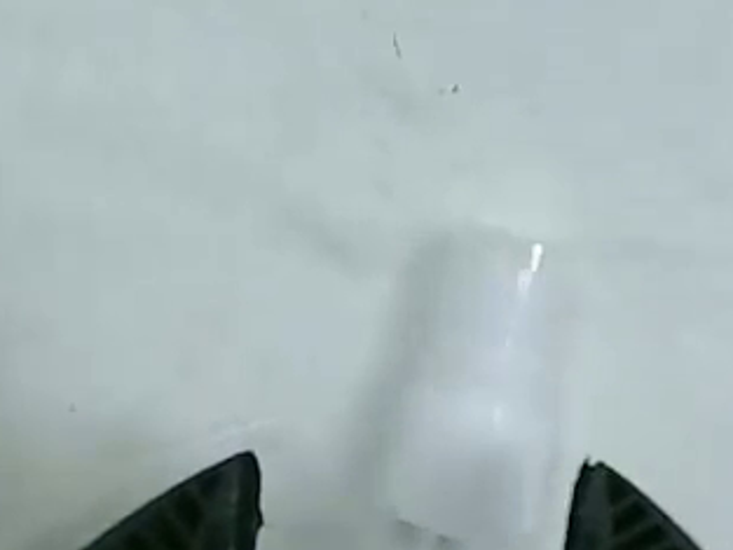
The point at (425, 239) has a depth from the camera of 17 cm.
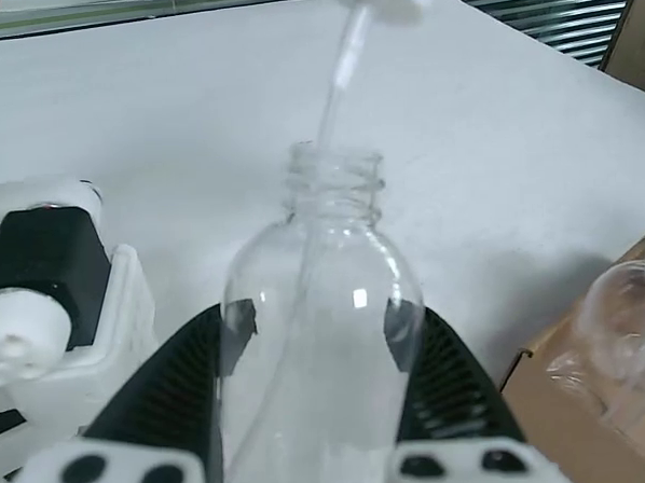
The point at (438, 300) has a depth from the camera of 28 cm.
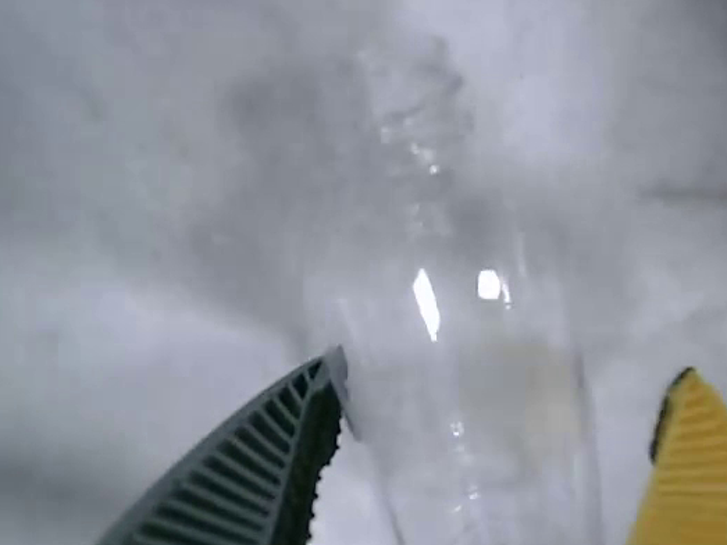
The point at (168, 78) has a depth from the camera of 11 cm.
